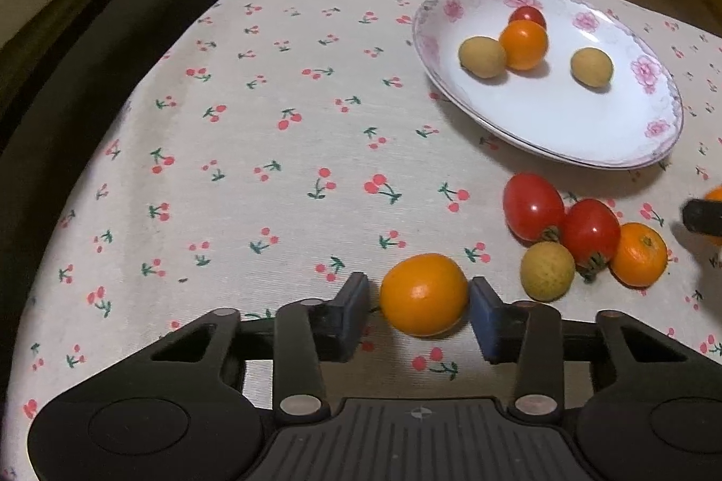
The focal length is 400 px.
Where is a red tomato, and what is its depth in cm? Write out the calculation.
Position in the image: (533, 204)
Opposite edges: (534, 174), (534, 241)
Apparent span = 241 - 174 = 67 px
Real span ≈ 3.2 cm
Depth = focal length × real span / apparent span = 400 × 3.2 / 67 = 19.1 cm
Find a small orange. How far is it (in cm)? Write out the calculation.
Position in the image: (426, 291)
Opposite edges: (424, 254), (424, 336)
Apparent span = 336 - 254 = 82 px
Real span ≈ 3.1 cm
Depth = focal length × real span / apparent span = 400 × 3.1 / 82 = 15.1 cm
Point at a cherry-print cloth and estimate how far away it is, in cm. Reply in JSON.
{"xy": [289, 151], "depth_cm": 20.2}
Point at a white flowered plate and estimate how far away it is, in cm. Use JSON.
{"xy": [625, 127], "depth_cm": 23.7}
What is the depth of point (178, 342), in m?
0.077
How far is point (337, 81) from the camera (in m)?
0.234
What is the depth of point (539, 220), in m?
0.178
